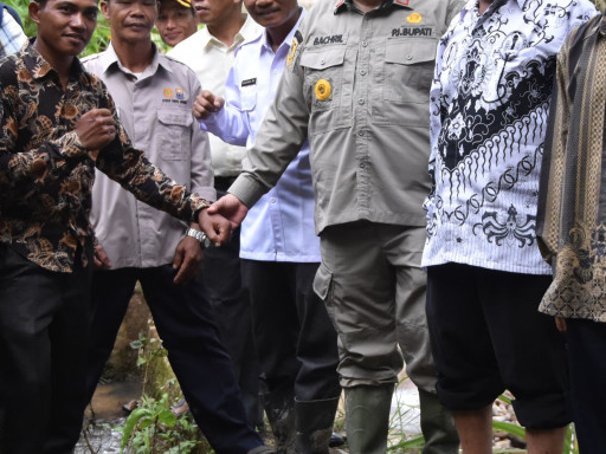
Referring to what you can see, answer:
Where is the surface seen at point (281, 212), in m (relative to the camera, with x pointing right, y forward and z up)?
(-0.08, 4.68, 0.06)

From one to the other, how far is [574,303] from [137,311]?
4.31 meters

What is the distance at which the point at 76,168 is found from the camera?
4.03 meters

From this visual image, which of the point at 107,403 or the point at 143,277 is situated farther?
the point at 107,403

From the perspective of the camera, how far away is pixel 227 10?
221 inches

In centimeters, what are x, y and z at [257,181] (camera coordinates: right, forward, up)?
(-16, 438, 17)

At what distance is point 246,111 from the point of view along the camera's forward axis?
5.20 metres

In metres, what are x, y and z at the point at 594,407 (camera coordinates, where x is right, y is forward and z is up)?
(0.79, 3.21, -0.49)

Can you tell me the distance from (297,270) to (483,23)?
1460mm

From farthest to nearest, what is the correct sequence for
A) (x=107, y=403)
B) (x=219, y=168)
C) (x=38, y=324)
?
(x=107, y=403), (x=219, y=168), (x=38, y=324)

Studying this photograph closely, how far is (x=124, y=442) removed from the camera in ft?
14.8

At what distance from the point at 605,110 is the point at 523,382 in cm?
91

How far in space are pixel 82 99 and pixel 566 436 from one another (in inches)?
77.8

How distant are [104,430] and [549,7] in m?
3.38

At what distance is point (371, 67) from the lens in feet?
13.2

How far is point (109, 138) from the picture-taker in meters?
4.08

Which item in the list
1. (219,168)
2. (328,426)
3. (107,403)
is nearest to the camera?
(328,426)

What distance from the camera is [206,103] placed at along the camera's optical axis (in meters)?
4.88

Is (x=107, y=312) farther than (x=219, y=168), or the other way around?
(x=219, y=168)

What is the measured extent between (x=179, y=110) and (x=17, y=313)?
1204 mm

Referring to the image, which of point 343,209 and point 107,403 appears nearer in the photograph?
point 343,209

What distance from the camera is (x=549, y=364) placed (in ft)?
11.7

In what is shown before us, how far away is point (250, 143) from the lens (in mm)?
4437
